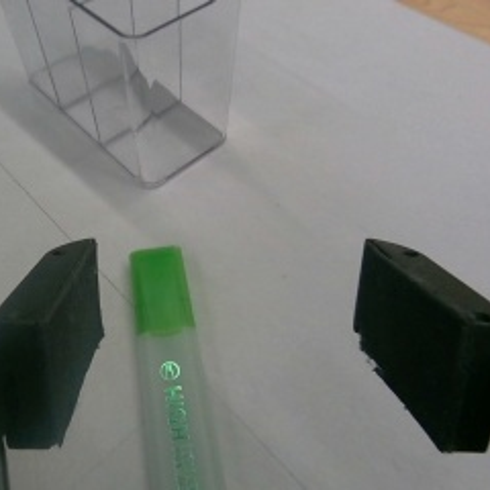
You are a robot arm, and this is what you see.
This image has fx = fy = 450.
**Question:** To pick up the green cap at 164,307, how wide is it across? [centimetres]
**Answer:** Close to 2.1 cm.

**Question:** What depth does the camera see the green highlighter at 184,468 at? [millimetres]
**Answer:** The depth is 150 mm.

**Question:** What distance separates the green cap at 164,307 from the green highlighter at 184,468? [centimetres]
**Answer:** Best guess: 6.0 cm.

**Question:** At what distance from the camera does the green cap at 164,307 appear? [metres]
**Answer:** The camera is 0.182 m from the green cap at 164,307.

